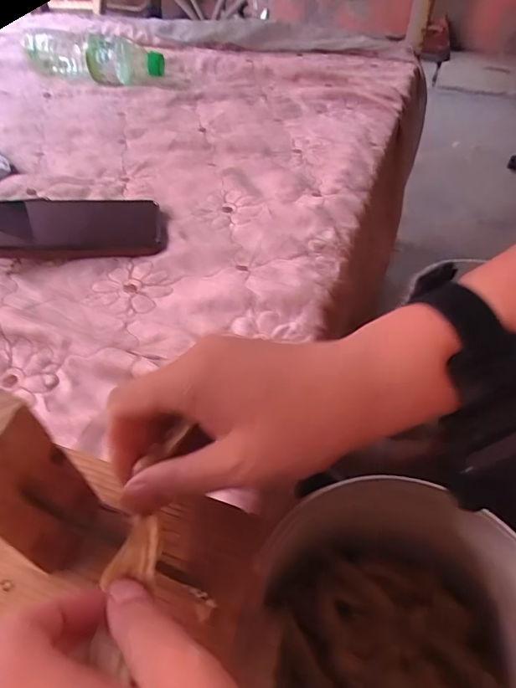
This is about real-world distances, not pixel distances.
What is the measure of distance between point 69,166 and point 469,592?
64.3cm

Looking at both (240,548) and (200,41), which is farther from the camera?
(200,41)

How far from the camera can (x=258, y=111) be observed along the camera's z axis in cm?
64.2

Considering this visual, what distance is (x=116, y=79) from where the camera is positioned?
70.8cm

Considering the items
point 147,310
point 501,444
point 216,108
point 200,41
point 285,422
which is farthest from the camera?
point 200,41

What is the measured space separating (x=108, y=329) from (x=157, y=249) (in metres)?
0.105

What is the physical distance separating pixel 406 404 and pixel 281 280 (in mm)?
224

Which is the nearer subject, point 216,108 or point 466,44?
point 216,108

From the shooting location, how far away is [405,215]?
106.7cm

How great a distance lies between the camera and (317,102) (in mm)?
645

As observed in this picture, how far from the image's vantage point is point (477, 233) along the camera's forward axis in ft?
3.328

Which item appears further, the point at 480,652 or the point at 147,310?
the point at 480,652

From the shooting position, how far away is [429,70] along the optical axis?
1.532 m

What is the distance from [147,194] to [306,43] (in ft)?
1.623

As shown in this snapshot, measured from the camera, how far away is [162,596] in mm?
223

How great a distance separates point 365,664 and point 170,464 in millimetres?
368

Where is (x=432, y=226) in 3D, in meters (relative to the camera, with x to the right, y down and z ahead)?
(0.390, -0.263, 1.045)

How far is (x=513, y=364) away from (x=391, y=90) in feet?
1.983

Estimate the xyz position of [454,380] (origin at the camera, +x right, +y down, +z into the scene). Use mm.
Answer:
(87, 16, 207)

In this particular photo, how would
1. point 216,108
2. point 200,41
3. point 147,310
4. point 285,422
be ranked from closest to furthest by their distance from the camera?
point 285,422 < point 147,310 < point 216,108 < point 200,41

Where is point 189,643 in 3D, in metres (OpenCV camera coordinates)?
(-0.023, 0.102, 0.159)

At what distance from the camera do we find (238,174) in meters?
0.528

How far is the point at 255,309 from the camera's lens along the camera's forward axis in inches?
15.33
